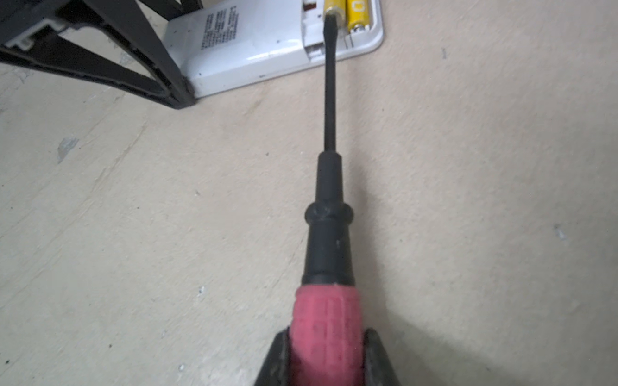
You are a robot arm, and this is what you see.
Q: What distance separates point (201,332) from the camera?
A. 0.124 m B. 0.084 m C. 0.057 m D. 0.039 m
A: A
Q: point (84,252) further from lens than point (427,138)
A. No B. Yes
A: B
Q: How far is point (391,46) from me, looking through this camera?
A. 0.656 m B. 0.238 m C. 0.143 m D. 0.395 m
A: C
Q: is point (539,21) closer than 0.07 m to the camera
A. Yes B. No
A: B
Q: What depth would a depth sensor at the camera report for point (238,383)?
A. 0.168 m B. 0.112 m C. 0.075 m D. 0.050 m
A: B
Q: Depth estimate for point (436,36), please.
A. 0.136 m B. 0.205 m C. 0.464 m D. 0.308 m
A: A
